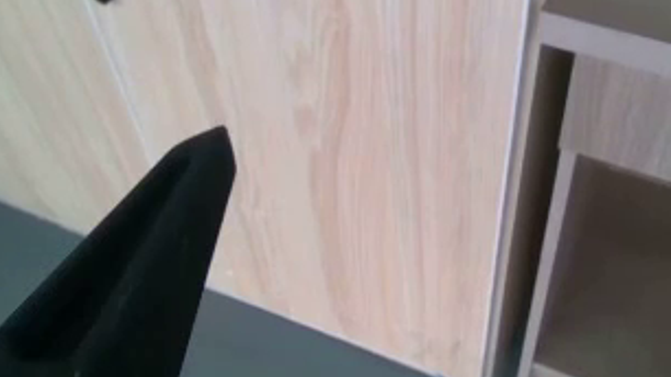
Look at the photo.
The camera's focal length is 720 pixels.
nearer to lens (pixel 286,80 / pixel 58,150) - pixel 286,80
real distance pixel 529,69 to pixel 402,12 - 4.2 inches
camera-to-pixel 402,12 distance - 21.5 inches
closest between pixel 91,117 and pixel 547,294 - pixel 547,294
pixel 529,69 z-depth - 20.8 inches
pixel 58,150–pixel 400,349 distance - 20.5 inches
lens-to-pixel 400,349 distance - 37.5 inches
d(pixel 91,117, pixel 286,80) - 13.0 inches
